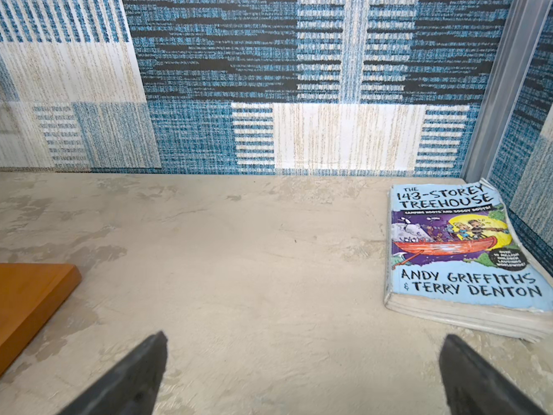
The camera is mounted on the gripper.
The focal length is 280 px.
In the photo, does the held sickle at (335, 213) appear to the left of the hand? I'd need a view that shows the held sickle, and this one doesn't.
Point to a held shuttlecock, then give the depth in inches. I don't see any held shuttlecock in this image.
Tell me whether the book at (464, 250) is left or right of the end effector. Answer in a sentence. In this image, the book at (464, 250) sits on the gripper's right.
